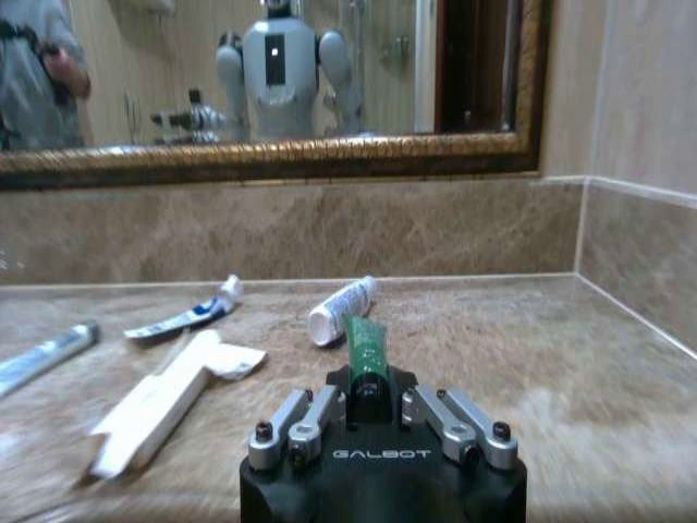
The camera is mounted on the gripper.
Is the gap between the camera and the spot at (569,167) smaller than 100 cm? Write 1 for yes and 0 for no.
1
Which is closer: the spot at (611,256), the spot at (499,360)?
The spot at (499,360).
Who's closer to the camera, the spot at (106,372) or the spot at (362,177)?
The spot at (106,372).
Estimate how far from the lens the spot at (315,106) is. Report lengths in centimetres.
56.7 cm.
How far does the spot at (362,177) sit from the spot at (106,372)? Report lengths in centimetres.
39.7 cm.
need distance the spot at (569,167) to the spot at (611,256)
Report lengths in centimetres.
12.9 cm.
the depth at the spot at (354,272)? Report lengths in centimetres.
60.5 cm.
